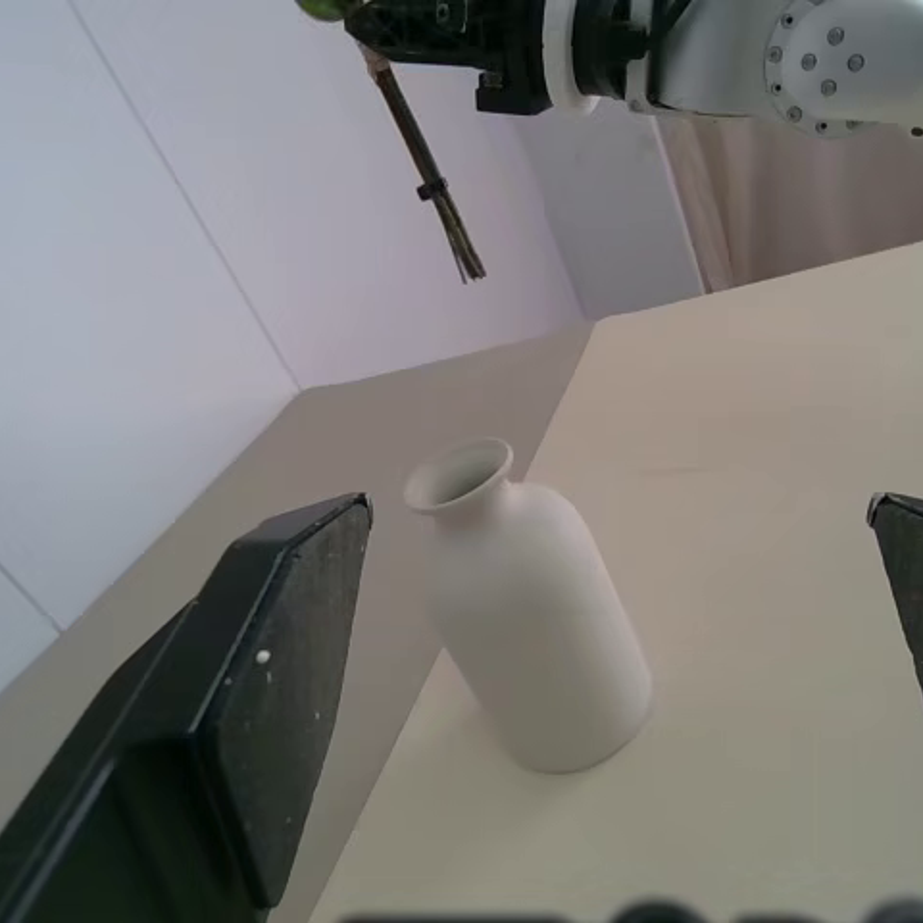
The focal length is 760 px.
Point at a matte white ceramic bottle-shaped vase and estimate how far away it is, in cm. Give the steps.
Position in the image: (529, 616)
Edges: (454, 448), (595, 763)
Span in the image = √((595 - 454)² + (763 - 448)²) = 345 px
True span ≈ 16.1 cm
Distance = focal length × true span / span in the image = 760 × 16.1 / 345 = 35.5 cm
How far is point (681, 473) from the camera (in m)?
0.518
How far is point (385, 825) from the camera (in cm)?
36.6
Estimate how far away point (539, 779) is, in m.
0.356
